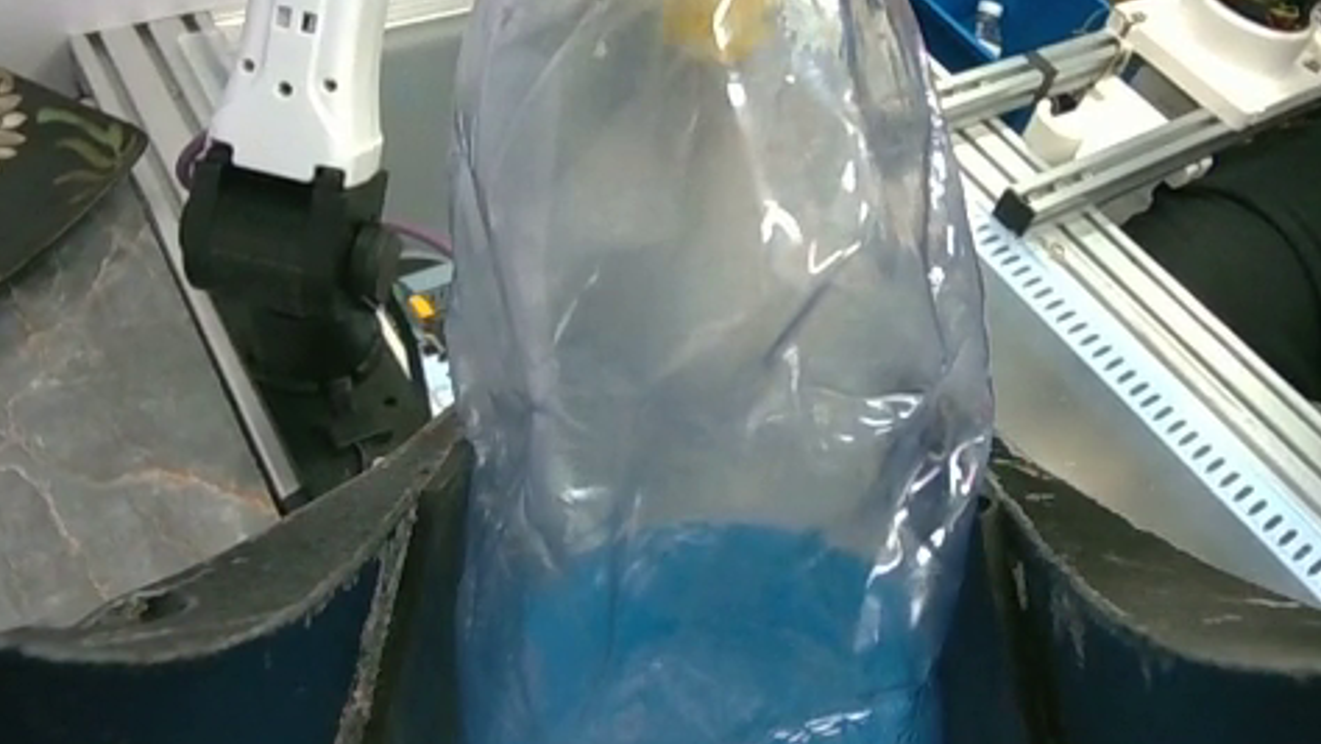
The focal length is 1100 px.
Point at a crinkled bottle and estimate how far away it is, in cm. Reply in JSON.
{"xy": [709, 413], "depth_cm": 7.9}
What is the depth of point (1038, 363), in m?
0.711
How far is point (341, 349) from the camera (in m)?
0.543
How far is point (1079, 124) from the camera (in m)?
0.878
